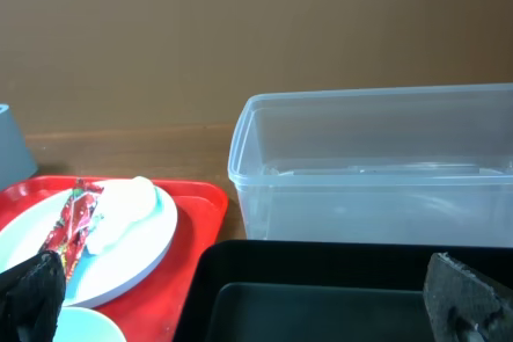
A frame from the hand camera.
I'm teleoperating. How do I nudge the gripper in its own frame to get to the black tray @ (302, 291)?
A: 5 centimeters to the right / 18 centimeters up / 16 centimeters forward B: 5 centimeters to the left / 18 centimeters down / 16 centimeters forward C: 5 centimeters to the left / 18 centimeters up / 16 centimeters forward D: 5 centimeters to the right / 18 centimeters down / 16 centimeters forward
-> D: 5 centimeters to the right / 18 centimeters down / 16 centimeters forward
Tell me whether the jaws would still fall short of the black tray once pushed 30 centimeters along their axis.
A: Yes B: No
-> B: No
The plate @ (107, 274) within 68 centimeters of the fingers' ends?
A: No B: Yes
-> B: Yes
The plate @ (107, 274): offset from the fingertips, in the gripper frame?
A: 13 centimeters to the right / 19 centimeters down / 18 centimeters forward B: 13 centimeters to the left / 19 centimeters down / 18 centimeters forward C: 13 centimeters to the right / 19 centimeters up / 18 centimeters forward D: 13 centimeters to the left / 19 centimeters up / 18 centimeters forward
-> B: 13 centimeters to the left / 19 centimeters down / 18 centimeters forward
